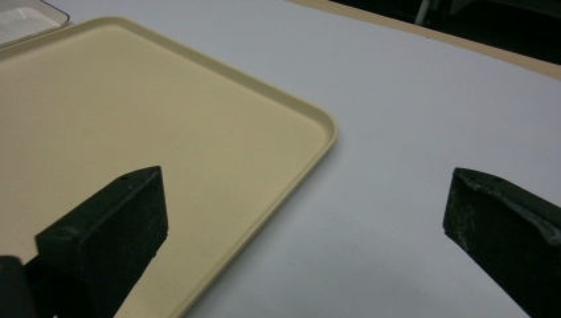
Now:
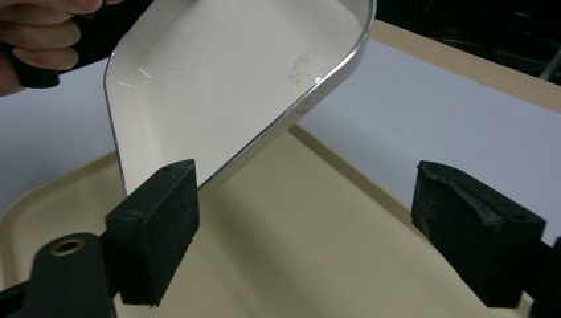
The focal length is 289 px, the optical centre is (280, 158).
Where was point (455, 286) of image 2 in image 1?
[252, 101]
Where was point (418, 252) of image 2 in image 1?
[232, 89]
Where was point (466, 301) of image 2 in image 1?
[257, 107]
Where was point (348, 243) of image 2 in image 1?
[184, 91]
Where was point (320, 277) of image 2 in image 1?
[160, 109]
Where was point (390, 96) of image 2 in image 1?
[235, 16]
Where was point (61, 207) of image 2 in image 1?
out of view
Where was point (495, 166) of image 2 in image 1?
[298, 46]
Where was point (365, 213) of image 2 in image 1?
[200, 76]
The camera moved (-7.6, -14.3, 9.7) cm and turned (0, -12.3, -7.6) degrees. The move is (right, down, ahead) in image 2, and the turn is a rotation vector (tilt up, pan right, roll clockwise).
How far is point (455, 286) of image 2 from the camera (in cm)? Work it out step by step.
Match in image 1: (252, 101)
Lens distortion: small
With the camera's turn undone = (252, 101) rotated by (0, 12.3, 7.6) degrees = (322, 102)
Shift in y = 102 - 286 = -184 px
Pixels from centre = 102 - 158 = -56 px
Depth = (focal length * move down - pixels from centre * move ahead) / shift = (289 * (-14.3) - (-56) * 9.7) / (-184) = (-4132.7 - (-543.2)) / (-184) = -3589.5 / (-184) = 19.5 cm
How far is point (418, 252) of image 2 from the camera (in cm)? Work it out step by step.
Match in image 1: (232, 89)
Lens distortion: small
With the camera's turn undone = (232, 89) rotated by (0, 12.3, 7.6) degrees = (304, 88)
Shift in y = 88 - 252 = -164 px
Pixels from centre = 88 - 158 = -70 px
Depth = (focal length * move down - pixels from centre * move ahead) / shift = (289 * (-14.3) - (-70) * 9.7) / (-164) = (-4132.7 - (-679)) / (-164) = -3453.7 / (-164) = 21.1 cm
